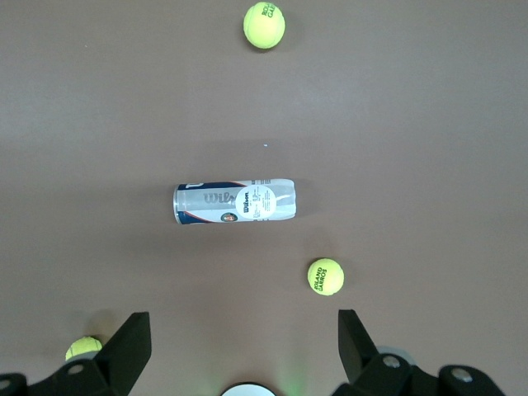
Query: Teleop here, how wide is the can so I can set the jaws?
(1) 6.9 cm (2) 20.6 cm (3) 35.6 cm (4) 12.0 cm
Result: (1)
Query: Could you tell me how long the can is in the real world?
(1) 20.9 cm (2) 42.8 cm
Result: (1)
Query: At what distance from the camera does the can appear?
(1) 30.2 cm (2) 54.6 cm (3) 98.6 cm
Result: (2)
